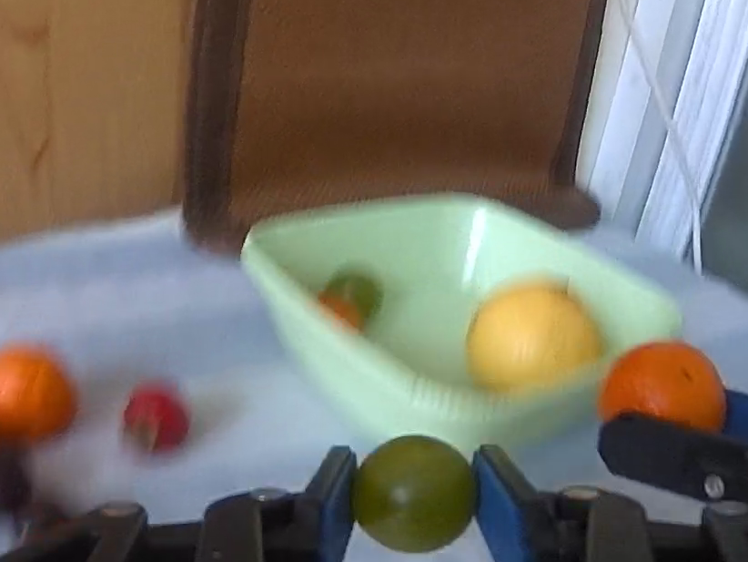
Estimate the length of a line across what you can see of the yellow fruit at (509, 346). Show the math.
Actual size ≈ 5.8 cm
Opposite edges: (470, 369), (582, 305)
Size in the image = √((582 - 470)² + (369 - 305)²) = 129 px
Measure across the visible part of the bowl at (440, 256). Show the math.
Actual size ≈ 19.4 cm
Opposite edges: (284, 344), (671, 297)
Size in the image = √((671 - 284)² + (344 - 297)²) = 390 px
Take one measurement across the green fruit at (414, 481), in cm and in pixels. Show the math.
Actual size ≈ 2.6 cm
Opposite edges: (414, 435), (414, 552)
Size in the image = 552 - 435 = 117 px
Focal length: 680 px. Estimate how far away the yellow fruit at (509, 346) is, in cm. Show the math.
Depth = focal length · actual size / size in the image = 680 · 5.8 / 129 = 30.6 cm
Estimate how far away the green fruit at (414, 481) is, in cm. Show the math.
Depth = focal length · actual size / size in the image = 680 · 2.6 / 117 = 15.1 cm
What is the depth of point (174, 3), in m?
0.384
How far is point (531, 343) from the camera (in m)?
0.288
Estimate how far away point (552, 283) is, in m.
0.306
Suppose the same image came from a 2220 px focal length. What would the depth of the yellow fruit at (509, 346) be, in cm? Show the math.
Depth = focal length · actual size / size in the image = 2220 · 5.8 / 129 = 99.8 cm
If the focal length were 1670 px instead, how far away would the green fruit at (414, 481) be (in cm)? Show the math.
Depth = focal length · actual size / size in the image = 1670 · 2.6 / 117 = 37.1 cm
